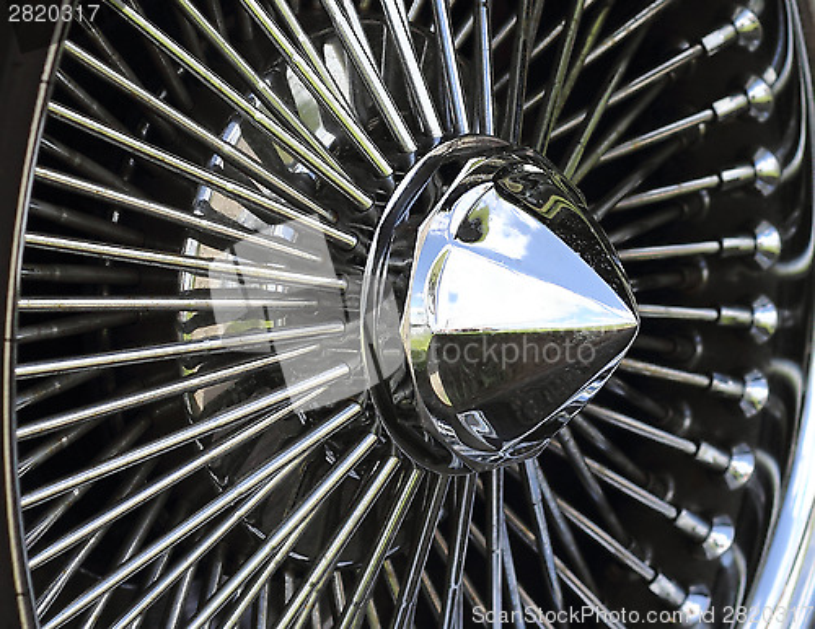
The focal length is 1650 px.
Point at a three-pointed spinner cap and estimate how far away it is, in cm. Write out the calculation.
Position in the image: (511, 313)
Opposite edges: (488, 466), (530, 157)
Size in the image = sqrt((530 - 488)**2 + (466 - 157)**2) = 312 px
True size ~ 10.8 cm
Distance = focal length * true size / size in the image = 1650 * 10.8 / 312 = 57.1 cm
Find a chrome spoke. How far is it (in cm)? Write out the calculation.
Position in the image: (180, 263)
Opposite edges: (26, 240), (343, 285)
Size in the image = sqrt((343 - 26)**2 + (285 - 240)**2) = 320 px
True size ~ 10.7 cm
Distance = focal length * true size / size in the image = 1650 * 10.7 / 320 = 55.2 cm
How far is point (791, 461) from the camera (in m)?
0.721
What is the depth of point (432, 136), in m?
0.596
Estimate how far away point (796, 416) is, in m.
0.722
